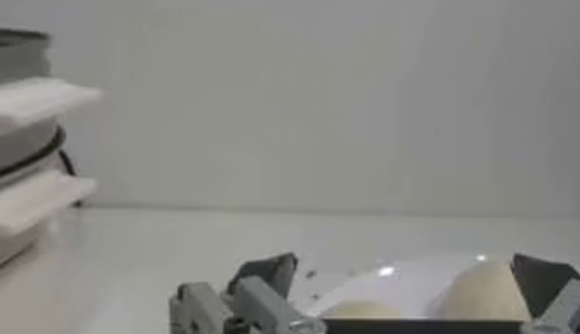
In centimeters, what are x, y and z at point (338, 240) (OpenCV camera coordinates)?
(5.4, 7.9, 62.3)

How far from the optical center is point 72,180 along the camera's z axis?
395 mm

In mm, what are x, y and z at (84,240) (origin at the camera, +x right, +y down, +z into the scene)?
(-207, 75, 635)

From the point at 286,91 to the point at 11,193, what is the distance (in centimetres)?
34.9

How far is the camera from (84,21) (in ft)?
2.210

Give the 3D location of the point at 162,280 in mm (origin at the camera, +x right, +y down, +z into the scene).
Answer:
(-111, 101, 546)

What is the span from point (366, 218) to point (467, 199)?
0.395ft

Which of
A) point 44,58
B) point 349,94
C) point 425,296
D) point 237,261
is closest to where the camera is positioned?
point 44,58

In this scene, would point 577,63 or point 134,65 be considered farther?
point 134,65

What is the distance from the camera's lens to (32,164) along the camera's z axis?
378 mm

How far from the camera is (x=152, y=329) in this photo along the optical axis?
0.471m

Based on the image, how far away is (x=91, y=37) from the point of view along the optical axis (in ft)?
2.220

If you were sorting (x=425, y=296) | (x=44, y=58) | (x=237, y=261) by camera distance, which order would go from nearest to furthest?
(x=44, y=58)
(x=425, y=296)
(x=237, y=261)

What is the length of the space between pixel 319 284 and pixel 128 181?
0.297 m

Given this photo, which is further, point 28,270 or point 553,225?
point 553,225

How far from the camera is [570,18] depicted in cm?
57.0

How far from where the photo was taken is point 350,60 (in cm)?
62.7

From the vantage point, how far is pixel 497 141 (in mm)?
625

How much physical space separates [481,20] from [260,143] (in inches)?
11.13

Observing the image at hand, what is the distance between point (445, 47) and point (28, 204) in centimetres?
42.9

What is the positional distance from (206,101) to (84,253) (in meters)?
0.201

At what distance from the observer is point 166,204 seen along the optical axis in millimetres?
718
